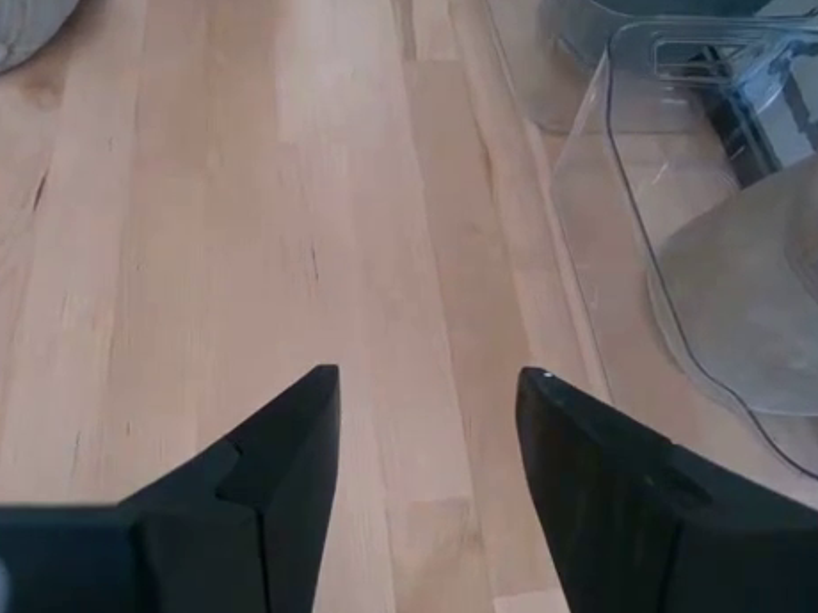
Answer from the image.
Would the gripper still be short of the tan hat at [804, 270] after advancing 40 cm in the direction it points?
no
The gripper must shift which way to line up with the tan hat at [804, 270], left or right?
right
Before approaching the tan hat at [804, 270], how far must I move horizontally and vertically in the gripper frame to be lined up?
21.0 cm to the right and 3.0 cm down
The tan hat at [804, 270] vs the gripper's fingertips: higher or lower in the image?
higher
